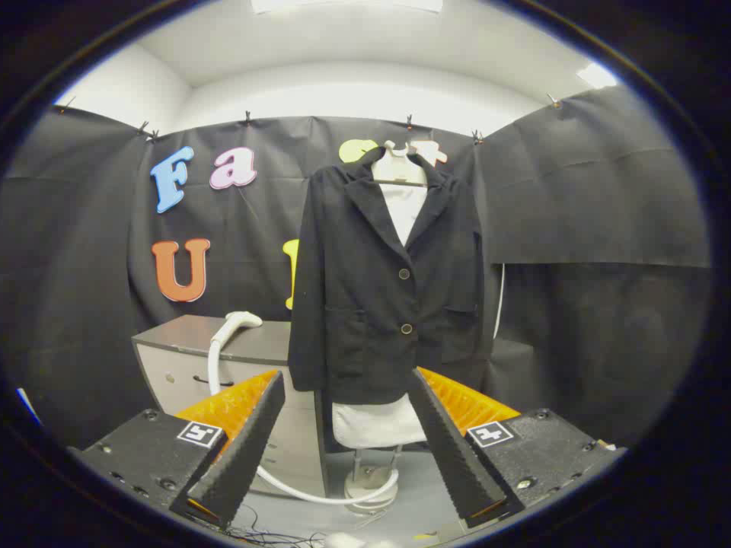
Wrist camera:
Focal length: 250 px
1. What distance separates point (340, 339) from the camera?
I'd say 46.8 centimeters.
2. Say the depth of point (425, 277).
51.0 centimeters, roughly.
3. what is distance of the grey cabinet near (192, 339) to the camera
The grey cabinet near (192, 339) sits about 50.2 centimeters away.
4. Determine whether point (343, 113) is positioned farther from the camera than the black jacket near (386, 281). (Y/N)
Y
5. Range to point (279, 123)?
Around 84.5 centimeters.
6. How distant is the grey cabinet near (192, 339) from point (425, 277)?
60.7 centimeters or so.
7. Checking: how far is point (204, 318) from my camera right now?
That's 69.6 centimeters.
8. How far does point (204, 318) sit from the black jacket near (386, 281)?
Around 64.4 centimeters.
